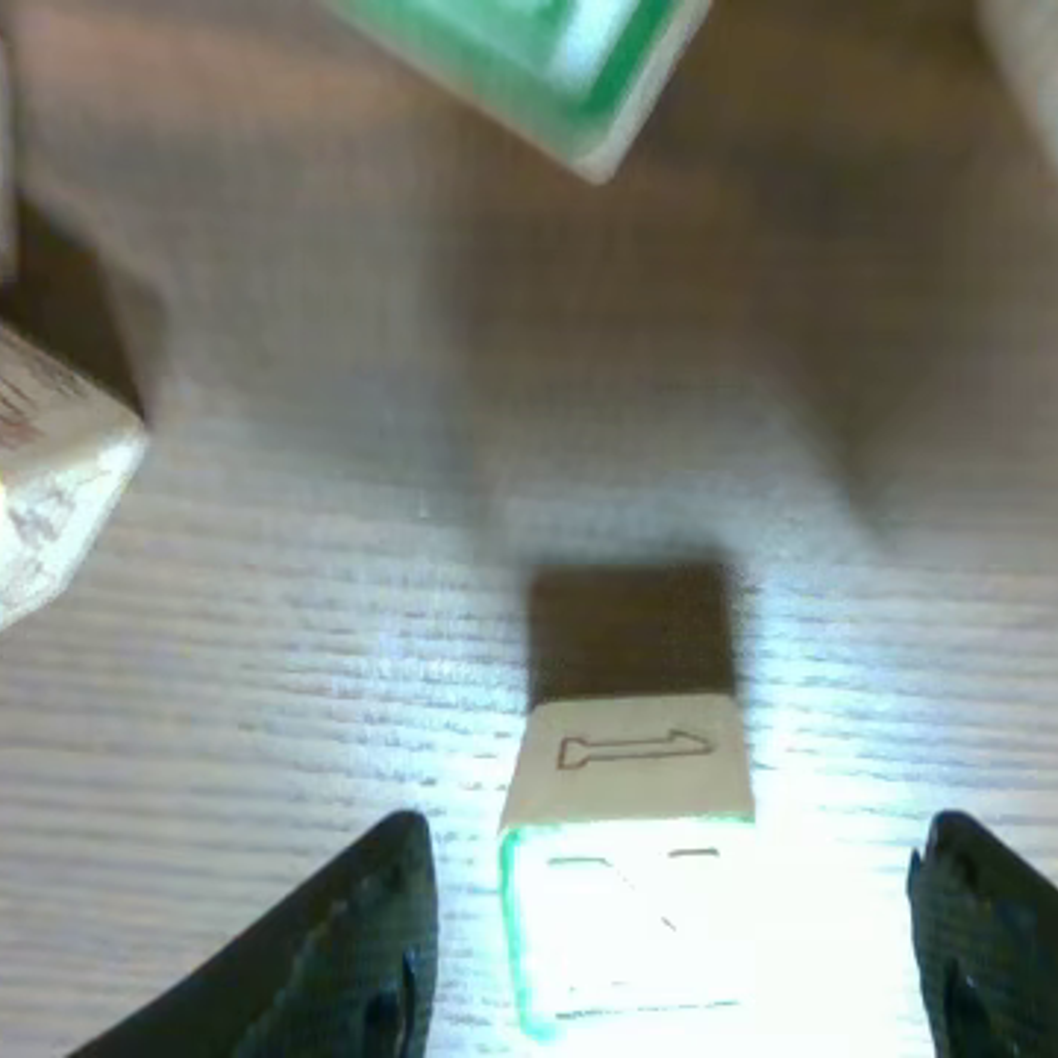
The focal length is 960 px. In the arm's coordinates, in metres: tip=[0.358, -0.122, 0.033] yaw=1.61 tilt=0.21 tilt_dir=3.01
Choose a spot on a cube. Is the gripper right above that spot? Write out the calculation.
Cube: at (624, 836)
Going straight down, the gripper lands at: (655, 798)
Gap right in the picture ≈ -0.004 m
Gap up in the picture ≈ -0.003 m
Picture right, in the arm's axes = (cos(yaw), sin(yaw)) = (cos(1.61), sin(1.61)) = (-0.039, 0.999)
Picture up, in the arm's axes = (-sin(yaw), cos(yaw)) = (-0.999, -0.039)
Move = gap right * picture right + gap up * picture up = -0.004 * (-0.039, 0.999) + (-0.003) * (-0.999, -0.039) = (0.003, -0.004) m
Target = tip + move = (0.358, -0.122) + (0.003, -0.004) = (0.361, -0.126) m
Length of the move = sqrt(0.003^2 + (-0.004)^2) = 0.005 m
Lined up (within 0.02 m)? 0.005 < 0.02, so yes
